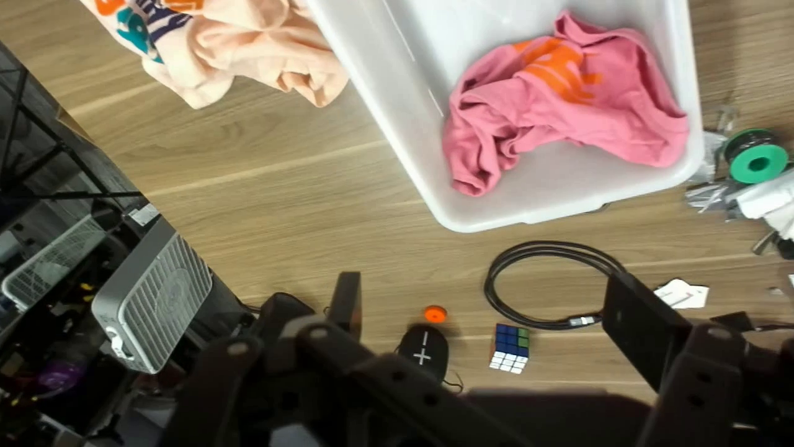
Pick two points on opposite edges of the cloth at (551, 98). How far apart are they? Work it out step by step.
Real span ≈ 21.3 cm
Edge pixels: (450, 115), (664, 81)
Span in the image = sqrt((664 - 450)^2 + (115 - 81)^2) = 217 px
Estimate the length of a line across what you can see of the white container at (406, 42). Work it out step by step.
Real span ≈ 28.6 cm
Edge pixels: (373, 116), (700, 116)
Span in the image = 700 - 373 = 327 px
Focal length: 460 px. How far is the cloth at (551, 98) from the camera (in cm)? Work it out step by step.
Depth = focal length * real span / span in the image = 460 * 21.3 / 217 = 45.2 cm
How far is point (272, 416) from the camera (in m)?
0.11
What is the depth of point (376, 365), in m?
0.10
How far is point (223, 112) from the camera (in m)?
0.62
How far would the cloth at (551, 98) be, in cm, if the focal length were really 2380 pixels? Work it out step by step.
Depth = focal length * real span / span in the image = 2380 * 21.3 / 217 = 233.6 cm
